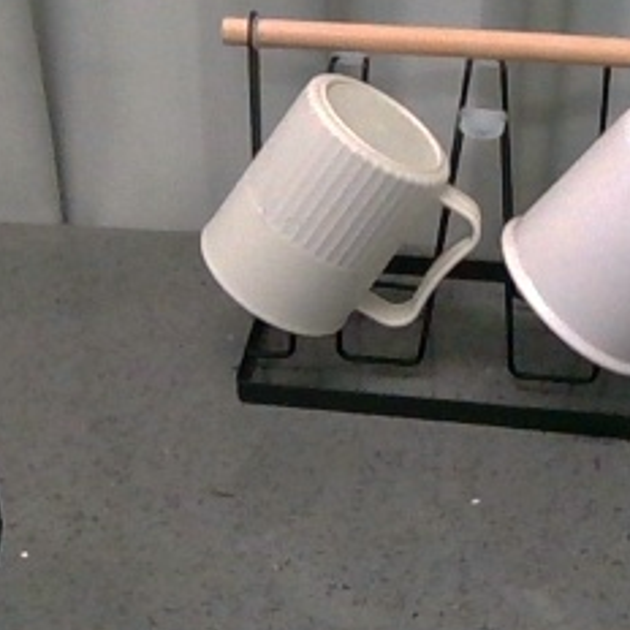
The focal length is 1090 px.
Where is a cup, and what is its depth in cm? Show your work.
Pixel: (346, 177)
Edge pixels: (265, 321), (423, 124)
Size in the image = √((423 − 265)² + (321 − 124)²) = 253 px
Real size ≈ 11.7 cm
Distance = focal length × real size / size in the image = 1090 × 11.7 / 253 = 50.4 cm
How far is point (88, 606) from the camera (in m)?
0.437
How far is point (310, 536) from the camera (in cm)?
46.8
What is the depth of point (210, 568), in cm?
45.3
